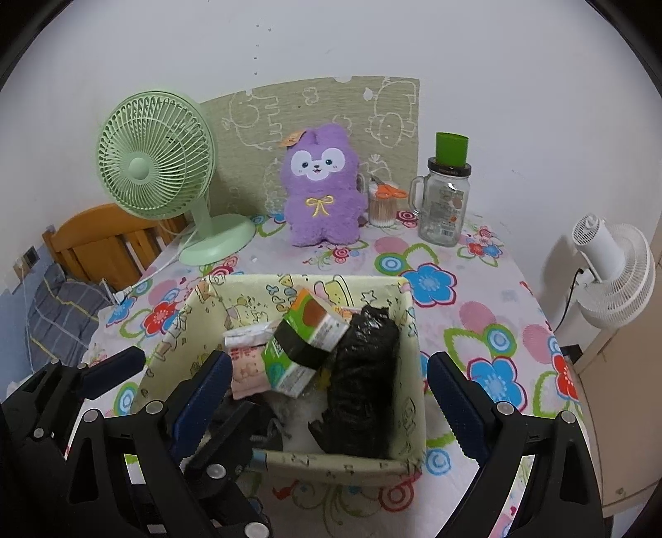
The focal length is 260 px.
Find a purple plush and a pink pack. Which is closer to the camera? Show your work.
Purple plush: at (320, 186), depth ~ 38.7 cm
Pink pack: at (248, 368), depth ~ 21.1 cm
Depths: 21.1 < 38.7
Answer: pink pack
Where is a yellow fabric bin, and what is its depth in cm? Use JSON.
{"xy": [408, 397], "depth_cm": 13.7}
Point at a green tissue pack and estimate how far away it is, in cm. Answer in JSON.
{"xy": [304, 343], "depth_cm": 17.3}
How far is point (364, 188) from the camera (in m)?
0.447
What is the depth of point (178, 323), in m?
0.191
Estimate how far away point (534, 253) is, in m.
0.532
